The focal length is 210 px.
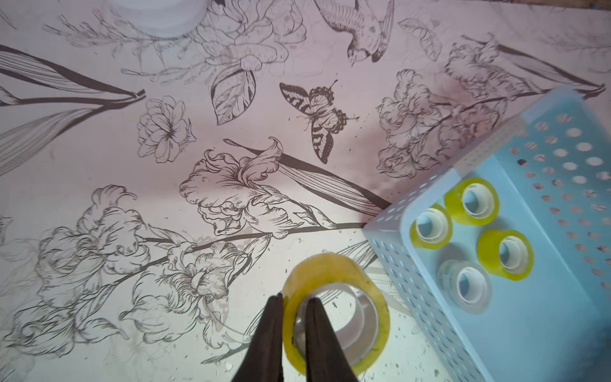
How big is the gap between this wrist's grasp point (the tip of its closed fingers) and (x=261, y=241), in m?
0.12

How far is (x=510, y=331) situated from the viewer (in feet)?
0.76

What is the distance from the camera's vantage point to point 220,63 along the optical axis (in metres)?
0.23

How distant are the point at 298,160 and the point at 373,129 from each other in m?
0.10

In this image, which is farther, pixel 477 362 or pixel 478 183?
pixel 478 183

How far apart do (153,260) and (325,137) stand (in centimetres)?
20.5

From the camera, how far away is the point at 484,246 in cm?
23.4

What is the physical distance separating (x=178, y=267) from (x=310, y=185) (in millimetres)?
147

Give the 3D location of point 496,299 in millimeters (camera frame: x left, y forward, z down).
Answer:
(-220, 234, 115)

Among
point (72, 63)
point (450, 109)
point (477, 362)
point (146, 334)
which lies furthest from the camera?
point (450, 109)

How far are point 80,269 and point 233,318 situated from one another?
141mm

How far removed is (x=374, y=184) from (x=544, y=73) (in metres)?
0.29

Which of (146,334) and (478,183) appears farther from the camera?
(478,183)

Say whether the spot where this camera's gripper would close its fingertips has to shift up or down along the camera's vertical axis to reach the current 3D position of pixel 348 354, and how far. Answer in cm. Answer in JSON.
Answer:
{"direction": "down", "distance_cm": 1.8}

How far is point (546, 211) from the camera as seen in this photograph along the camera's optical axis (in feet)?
0.79

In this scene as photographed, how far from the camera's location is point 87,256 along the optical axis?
0.631 feet

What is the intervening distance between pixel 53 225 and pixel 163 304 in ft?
0.39

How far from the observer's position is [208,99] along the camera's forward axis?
0.23m

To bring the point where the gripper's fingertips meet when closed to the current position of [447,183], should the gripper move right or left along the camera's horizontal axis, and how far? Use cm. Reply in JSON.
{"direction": "right", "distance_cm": 11.0}

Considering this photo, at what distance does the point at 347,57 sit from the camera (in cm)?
25.6

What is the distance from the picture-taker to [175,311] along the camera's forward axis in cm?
19.5

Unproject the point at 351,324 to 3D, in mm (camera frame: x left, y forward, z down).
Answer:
(-27, 102, 61)

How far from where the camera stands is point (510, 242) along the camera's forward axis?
9.25 inches

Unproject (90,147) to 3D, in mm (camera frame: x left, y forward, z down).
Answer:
(197, 205, -35)

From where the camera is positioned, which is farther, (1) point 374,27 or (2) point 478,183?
(1) point 374,27

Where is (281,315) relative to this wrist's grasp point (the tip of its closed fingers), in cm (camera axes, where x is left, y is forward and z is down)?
(0.5, -1.4, -0.5)

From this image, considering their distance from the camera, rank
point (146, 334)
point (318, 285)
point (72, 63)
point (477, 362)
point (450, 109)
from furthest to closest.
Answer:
point (450, 109) > point (72, 63) > point (146, 334) > point (477, 362) > point (318, 285)
